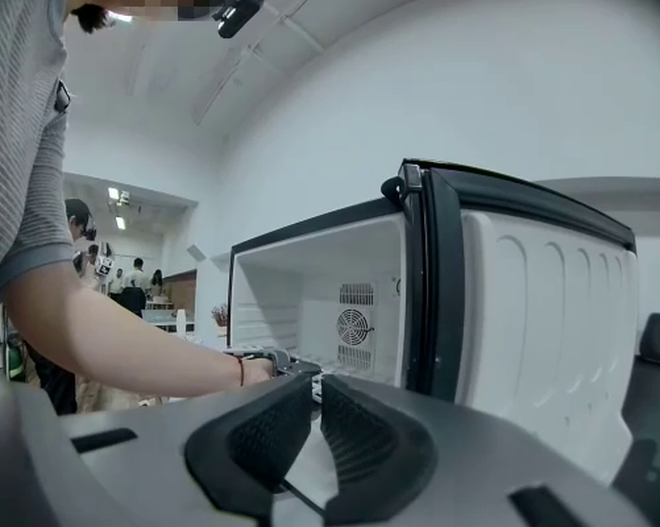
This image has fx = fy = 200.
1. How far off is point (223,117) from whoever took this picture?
184.9 cm.
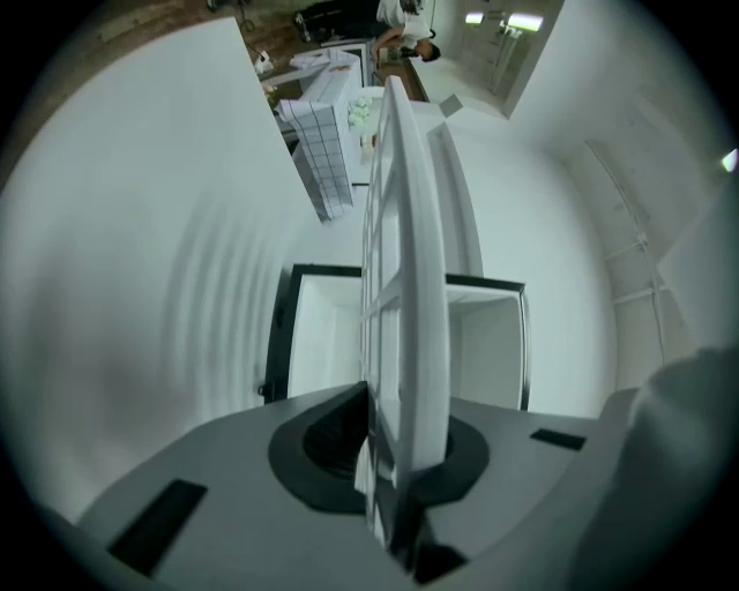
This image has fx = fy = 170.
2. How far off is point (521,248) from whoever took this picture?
85.6 cm.
